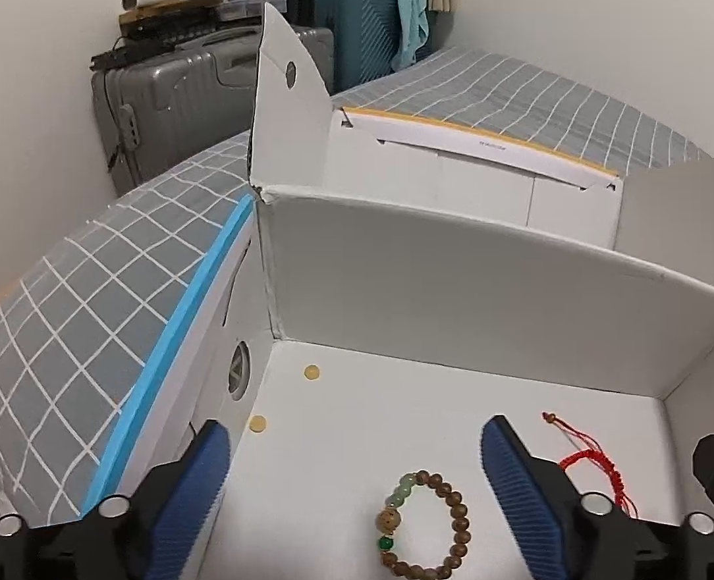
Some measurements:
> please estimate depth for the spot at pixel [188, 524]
The camera is 7.4 centimetres from the spot at pixel [188, 524].
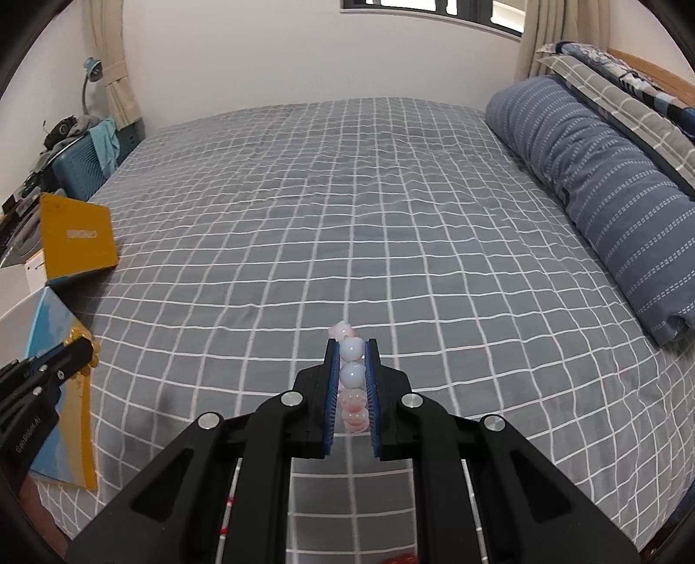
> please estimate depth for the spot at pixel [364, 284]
The camera is 32.4 centimetres from the spot at pixel [364, 284].
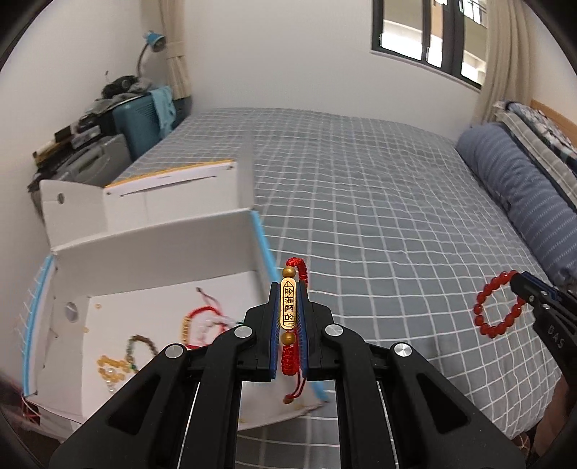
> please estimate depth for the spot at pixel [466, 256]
The camera is 38.6 centimetres from the spot at pixel [466, 256].
